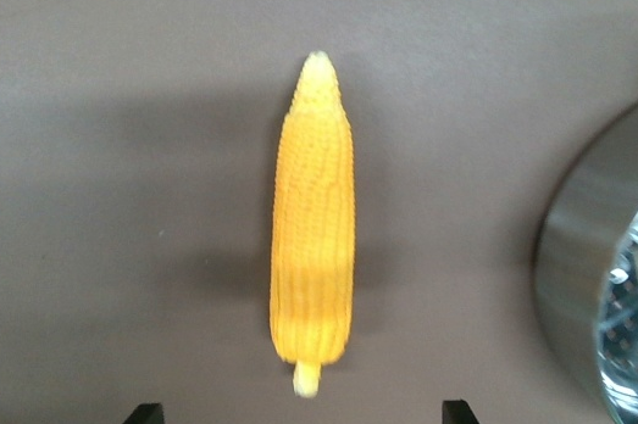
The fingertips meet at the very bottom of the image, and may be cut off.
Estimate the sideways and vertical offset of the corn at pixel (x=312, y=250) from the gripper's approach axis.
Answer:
It's 0.1 cm left and 4.1 cm up in the gripper's frame.
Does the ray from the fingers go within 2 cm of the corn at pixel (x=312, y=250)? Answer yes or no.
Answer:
No
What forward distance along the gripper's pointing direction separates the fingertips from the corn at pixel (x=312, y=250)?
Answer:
That'd be 10.3 cm.
